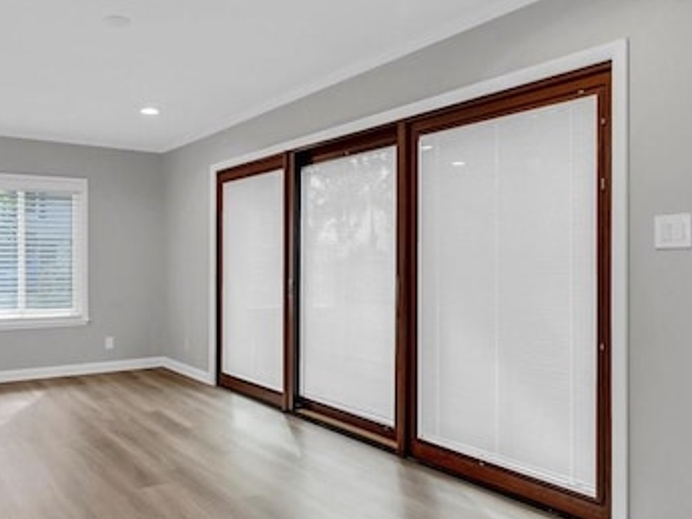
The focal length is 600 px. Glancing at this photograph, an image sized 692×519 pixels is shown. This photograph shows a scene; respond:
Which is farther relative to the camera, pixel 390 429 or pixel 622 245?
pixel 390 429

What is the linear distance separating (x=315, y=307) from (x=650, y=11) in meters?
2.79

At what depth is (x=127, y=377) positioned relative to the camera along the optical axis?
233 inches

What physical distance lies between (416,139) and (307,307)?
1624 mm

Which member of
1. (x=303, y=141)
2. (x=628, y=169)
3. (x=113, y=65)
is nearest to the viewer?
(x=628, y=169)

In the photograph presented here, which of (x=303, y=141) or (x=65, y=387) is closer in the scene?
(x=303, y=141)

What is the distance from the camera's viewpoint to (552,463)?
10.2ft

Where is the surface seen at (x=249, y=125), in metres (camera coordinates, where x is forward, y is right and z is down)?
(5.20, -0.87, -1.19)

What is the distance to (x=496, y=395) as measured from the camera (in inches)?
132

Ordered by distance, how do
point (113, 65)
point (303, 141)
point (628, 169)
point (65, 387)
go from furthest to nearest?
point (65, 387)
point (303, 141)
point (113, 65)
point (628, 169)

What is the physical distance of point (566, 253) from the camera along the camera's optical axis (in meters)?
3.04

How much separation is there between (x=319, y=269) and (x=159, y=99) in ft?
6.21

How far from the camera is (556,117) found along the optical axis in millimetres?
3083

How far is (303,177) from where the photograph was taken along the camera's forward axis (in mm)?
4756

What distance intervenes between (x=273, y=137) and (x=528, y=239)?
7.99 feet

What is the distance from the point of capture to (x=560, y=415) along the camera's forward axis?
3078 millimetres

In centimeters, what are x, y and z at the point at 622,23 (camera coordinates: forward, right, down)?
(280, 116, -102)

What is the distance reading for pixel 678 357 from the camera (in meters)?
2.64

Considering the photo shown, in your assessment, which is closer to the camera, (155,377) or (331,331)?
(331,331)

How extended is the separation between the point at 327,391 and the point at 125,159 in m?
3.64

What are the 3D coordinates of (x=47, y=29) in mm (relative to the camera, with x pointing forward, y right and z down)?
(3146, -1693, -1310)

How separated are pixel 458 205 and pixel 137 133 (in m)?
3.68

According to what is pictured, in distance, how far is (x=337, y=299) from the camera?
4412 millimetres
